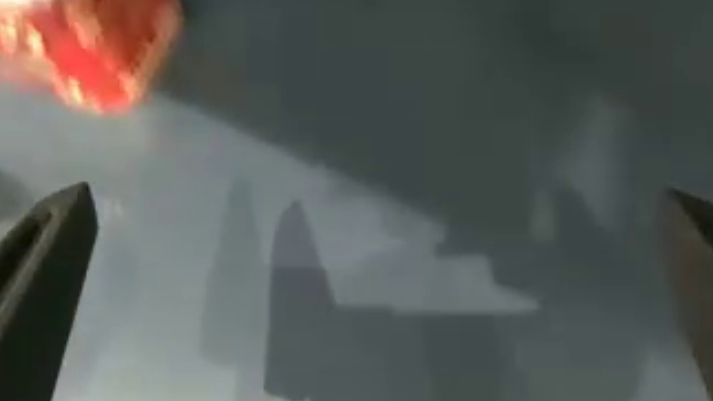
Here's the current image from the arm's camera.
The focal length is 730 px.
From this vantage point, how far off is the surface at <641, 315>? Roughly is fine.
22 cm

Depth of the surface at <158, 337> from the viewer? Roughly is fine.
23 cm

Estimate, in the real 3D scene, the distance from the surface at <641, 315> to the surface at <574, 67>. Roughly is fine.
8 cm

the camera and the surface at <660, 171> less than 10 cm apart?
no

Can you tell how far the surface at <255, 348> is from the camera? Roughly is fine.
23 cm

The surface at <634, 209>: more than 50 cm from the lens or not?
no

